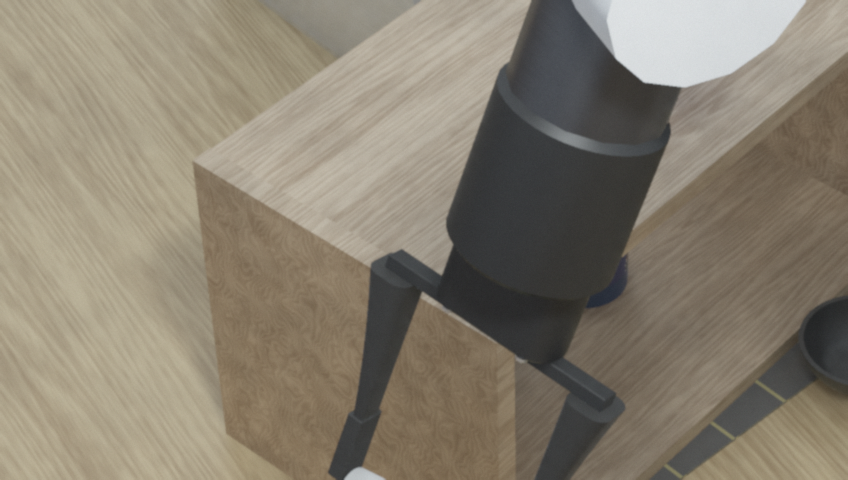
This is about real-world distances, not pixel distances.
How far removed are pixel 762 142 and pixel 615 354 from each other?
21.7 centimetres

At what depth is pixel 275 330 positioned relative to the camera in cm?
140.2

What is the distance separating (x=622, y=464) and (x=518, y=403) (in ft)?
0.258

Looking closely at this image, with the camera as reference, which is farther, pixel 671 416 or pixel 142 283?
pixel 142 283

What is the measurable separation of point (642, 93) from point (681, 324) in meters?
0.733

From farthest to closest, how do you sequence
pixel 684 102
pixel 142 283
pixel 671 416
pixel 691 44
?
1. pixel 142 283
2. pixel 671 416
3. pixel 684 102
4. pixel 691 44

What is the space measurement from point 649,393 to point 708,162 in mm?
209

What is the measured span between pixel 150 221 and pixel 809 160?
17.24 inches

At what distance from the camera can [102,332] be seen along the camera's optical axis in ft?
5.187

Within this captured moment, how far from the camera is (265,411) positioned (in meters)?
1.463

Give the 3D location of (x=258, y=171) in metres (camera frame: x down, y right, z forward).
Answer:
(-0.037, -0.090, 1.357)

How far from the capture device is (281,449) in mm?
1475

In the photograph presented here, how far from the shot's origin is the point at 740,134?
1.367m

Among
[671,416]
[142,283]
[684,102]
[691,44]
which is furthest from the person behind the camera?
[142,283]

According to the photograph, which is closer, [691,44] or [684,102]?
[691,44]

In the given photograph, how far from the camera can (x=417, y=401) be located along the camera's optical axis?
133.7cm

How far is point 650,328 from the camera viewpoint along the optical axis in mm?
1549

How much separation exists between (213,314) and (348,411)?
107mm

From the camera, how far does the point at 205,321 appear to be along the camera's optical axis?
1.585 metres

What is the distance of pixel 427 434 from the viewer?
1349 millimetres

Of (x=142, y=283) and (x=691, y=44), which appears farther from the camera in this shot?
(x=142, y=283)

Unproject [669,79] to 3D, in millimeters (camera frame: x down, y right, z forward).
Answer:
(-53, 80, 816)

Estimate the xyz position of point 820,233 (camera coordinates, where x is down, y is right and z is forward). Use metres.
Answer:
(-0.004, 0.256, 1.608)
